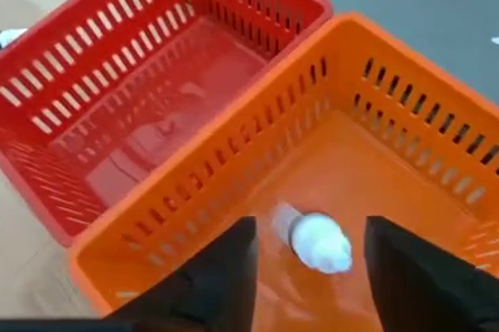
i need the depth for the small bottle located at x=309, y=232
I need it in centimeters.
17.4
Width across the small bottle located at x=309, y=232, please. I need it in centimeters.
2.1
